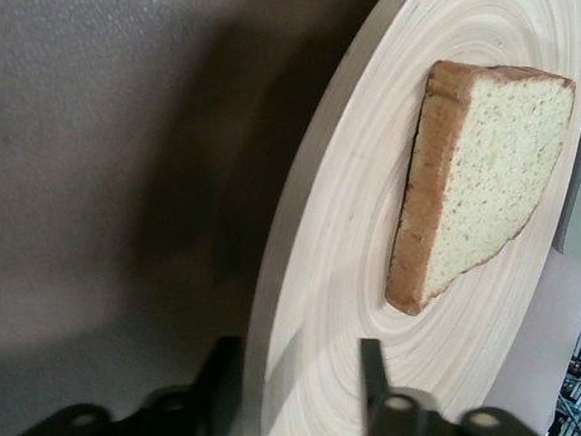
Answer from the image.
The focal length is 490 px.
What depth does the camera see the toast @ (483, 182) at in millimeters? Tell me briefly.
223 mm or so.
